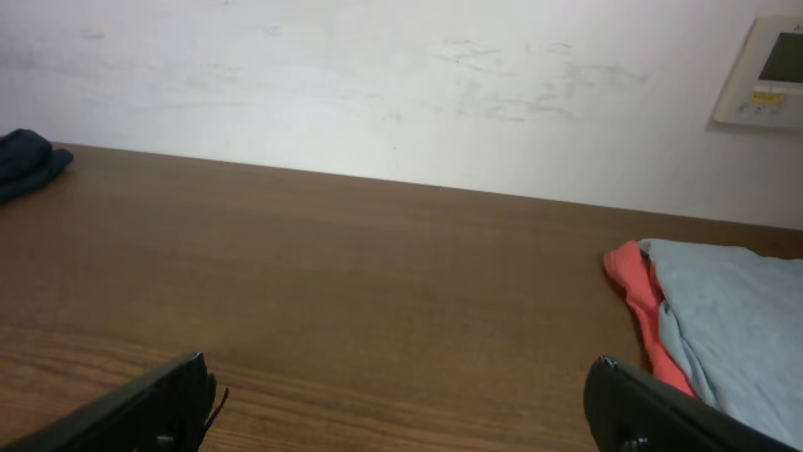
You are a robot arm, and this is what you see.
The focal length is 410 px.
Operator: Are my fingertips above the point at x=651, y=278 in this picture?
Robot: no
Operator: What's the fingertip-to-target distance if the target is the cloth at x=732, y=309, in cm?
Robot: 39
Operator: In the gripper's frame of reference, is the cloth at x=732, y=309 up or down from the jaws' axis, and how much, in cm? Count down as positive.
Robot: 14
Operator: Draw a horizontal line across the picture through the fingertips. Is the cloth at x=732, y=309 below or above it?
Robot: above
